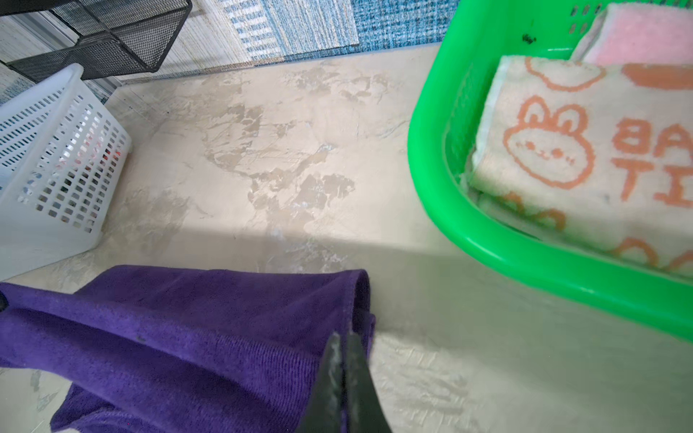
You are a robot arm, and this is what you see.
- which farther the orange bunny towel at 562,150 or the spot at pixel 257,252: spot at pixel 257,252
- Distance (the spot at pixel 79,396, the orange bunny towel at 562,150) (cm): 40.6
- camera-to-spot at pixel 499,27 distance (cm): 17.8
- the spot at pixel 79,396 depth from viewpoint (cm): 20.7
